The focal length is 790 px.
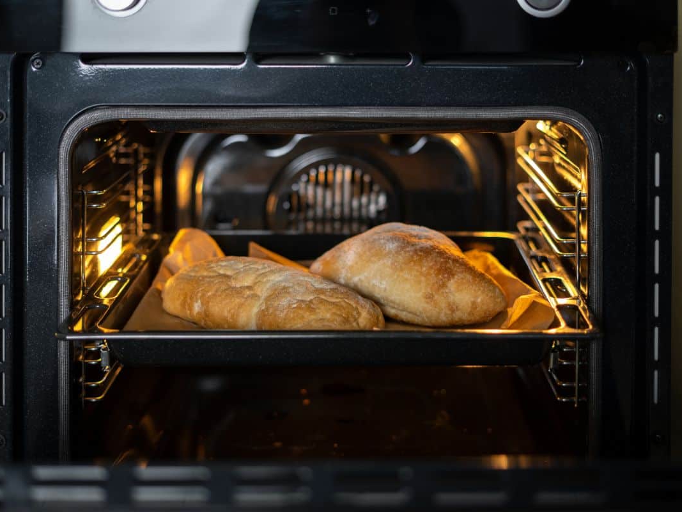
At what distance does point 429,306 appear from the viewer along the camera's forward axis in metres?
1.19

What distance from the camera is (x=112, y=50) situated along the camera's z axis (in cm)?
99

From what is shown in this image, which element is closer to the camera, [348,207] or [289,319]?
[289,319]

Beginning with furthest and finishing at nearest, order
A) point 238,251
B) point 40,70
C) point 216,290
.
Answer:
point 238,251, point 216,290, point 40,70

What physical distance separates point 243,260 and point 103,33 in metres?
0.44

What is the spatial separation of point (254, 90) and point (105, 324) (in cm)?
41

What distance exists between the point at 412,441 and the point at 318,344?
39cm

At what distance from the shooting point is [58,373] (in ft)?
3.43

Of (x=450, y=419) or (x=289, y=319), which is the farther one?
(x=450, y=419)

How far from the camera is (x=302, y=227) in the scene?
171cm

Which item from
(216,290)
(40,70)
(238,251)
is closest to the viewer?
(40,70)

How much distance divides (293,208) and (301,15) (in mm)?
730

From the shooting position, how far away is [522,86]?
103cm

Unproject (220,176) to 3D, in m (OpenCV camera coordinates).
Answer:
(-0.26, -0.17, 1.68)

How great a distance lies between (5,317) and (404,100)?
23.5 inches

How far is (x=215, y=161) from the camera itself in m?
1.68

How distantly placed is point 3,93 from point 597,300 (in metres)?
0.82

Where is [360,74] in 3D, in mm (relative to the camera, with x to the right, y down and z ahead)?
(25, -237, 1030)

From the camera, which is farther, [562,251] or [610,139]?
[562,251]

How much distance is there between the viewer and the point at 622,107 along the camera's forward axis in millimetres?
1030

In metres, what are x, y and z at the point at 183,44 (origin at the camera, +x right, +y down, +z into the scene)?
(-0.20, -0.27, 0.99)

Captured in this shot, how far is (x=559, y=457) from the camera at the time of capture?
1.22 m

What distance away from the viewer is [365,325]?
3.74 ft
